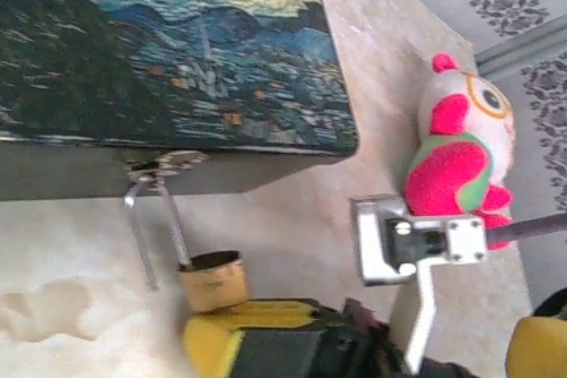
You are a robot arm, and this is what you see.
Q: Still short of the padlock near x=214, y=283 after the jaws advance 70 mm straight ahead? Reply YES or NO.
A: YES
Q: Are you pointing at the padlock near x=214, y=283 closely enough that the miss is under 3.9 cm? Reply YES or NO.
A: NO
